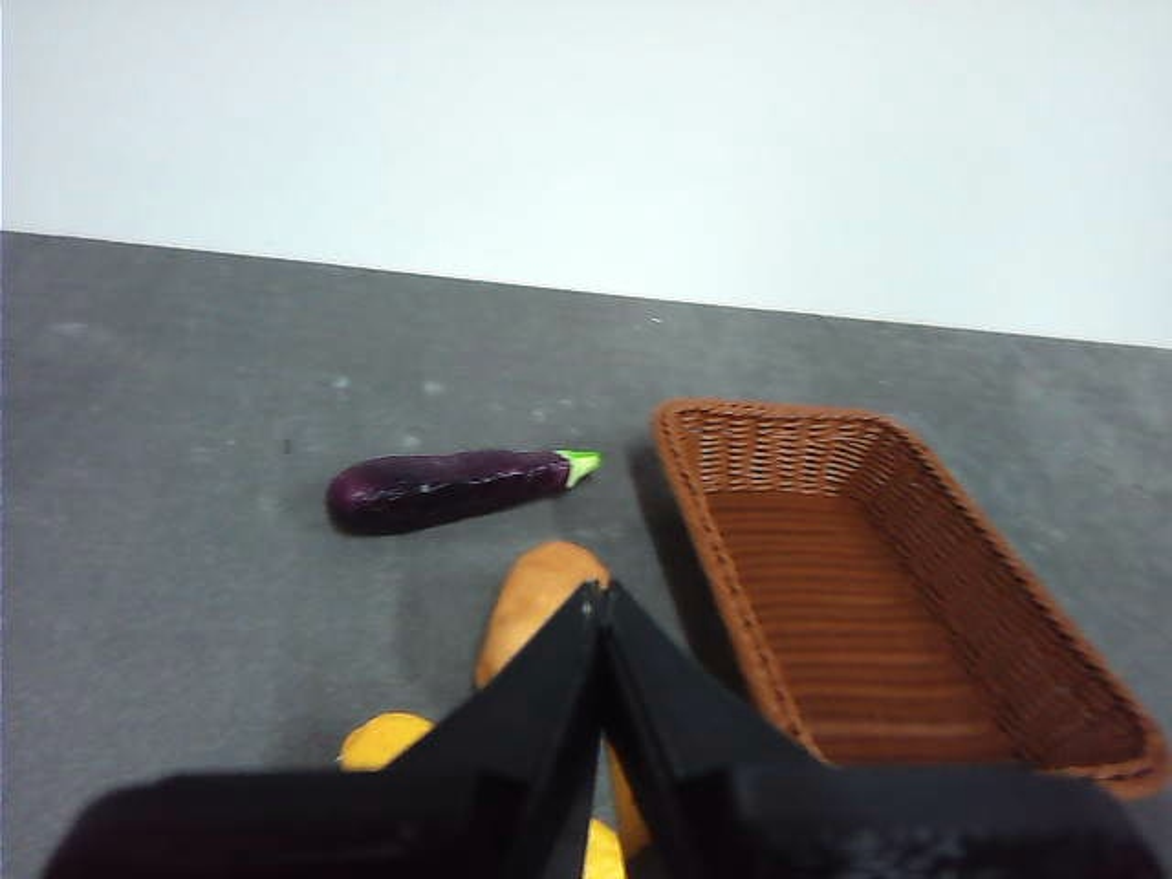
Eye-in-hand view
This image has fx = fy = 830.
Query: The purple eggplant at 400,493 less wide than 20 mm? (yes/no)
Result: No
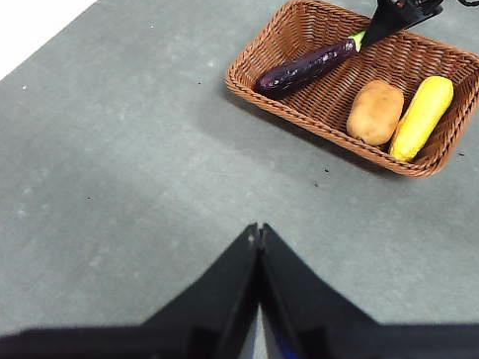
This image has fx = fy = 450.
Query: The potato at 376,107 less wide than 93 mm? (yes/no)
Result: Yes
